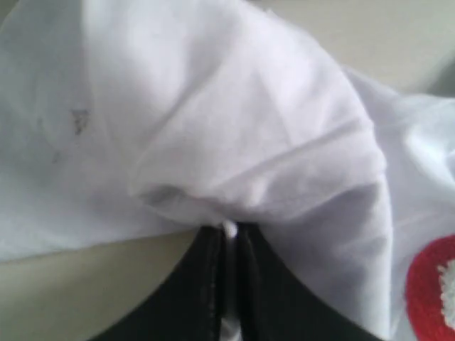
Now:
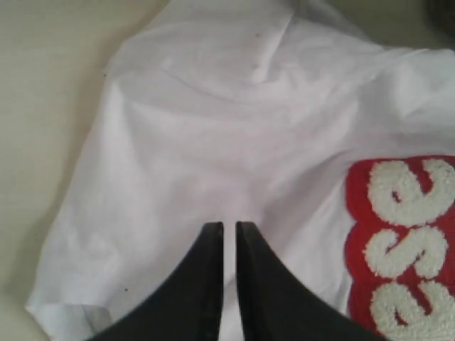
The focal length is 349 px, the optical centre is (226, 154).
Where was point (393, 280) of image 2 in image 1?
out of view
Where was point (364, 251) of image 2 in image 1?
out of view
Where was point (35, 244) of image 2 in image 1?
out of view
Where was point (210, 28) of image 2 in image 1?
out of view
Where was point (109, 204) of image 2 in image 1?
out of view
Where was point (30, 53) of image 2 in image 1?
out of view
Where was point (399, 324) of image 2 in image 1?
out of view
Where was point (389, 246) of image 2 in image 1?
out of view
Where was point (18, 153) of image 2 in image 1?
out of view
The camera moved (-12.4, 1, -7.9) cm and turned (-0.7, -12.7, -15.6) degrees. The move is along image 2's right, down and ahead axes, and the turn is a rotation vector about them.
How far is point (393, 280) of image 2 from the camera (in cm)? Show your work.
In image 1: out of view, so can't triangulate
Depth by eye ≈ 20.2 cm
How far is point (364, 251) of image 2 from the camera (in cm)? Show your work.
In image 1: out of view, so can't triangulate
Depth by eye ≈ 20.4 cm
